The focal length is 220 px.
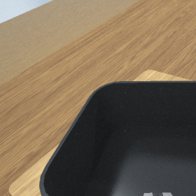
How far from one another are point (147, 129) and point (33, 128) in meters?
0.219

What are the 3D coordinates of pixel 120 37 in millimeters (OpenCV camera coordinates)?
(70, -182, 664)

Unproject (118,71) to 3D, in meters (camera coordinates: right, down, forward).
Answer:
(0.049, -0.062, 0.513)

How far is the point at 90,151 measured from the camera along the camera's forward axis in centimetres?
30.1

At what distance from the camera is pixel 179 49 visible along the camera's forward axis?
51.3 cm

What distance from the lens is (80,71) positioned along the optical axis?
563mm

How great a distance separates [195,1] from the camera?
74.0 centimetres

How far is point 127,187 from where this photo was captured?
274 millimetres

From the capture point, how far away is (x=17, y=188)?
335 millimetres

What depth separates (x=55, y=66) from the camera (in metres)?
0.625

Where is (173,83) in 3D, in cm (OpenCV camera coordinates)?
(9.9, -1.9, 27.3)

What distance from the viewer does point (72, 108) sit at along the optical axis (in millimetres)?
450

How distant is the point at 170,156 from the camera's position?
0.287 m
